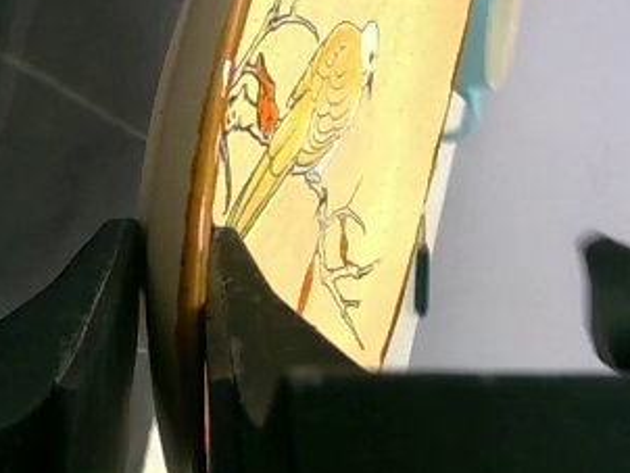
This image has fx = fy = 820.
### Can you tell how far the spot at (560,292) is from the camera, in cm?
It's 92.7 cm away.

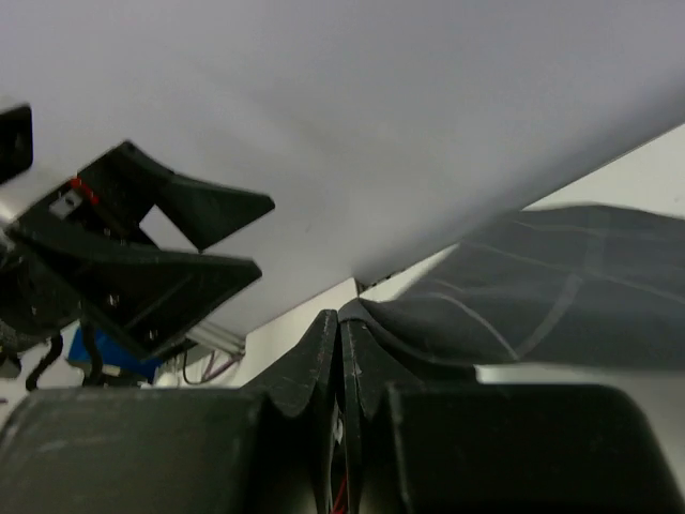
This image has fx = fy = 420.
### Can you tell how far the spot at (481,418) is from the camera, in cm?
It's 3.2 cm away.

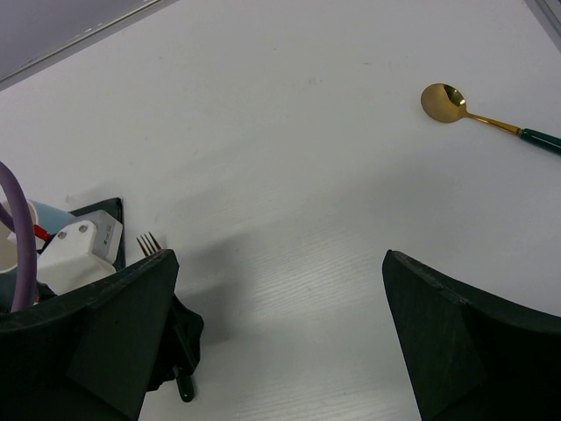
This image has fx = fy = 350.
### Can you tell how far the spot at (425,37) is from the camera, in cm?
It's 38.8 cm away.

